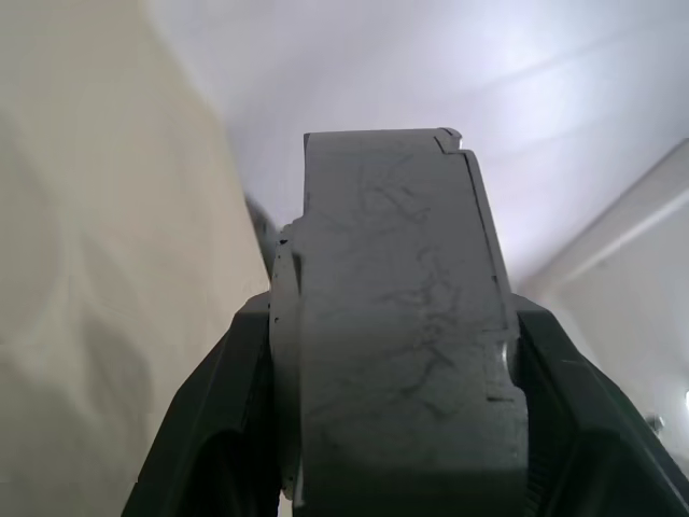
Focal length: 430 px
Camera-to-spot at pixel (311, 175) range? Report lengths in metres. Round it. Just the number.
0.08
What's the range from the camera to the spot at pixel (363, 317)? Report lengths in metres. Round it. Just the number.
0.07
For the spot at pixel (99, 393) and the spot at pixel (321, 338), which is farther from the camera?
spot at pixel (99, 393)
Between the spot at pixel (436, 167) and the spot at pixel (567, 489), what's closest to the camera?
spot at pixel (567, 489)
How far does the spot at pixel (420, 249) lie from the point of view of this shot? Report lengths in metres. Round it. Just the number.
0.07
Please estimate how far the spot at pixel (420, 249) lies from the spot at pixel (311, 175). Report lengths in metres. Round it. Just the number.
0.03
